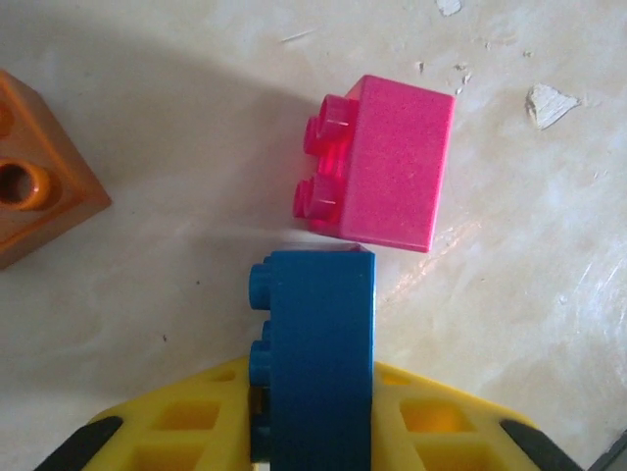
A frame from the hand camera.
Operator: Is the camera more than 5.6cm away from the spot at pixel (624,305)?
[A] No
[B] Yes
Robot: B
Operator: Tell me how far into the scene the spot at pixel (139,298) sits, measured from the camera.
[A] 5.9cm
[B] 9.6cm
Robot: B
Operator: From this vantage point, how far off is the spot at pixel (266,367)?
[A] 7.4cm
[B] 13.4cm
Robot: A
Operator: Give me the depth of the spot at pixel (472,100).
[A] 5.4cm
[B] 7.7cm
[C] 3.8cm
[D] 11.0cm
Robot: D
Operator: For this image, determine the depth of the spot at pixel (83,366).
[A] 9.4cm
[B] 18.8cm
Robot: A
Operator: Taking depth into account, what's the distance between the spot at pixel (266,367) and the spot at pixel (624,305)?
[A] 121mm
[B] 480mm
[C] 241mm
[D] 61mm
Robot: A
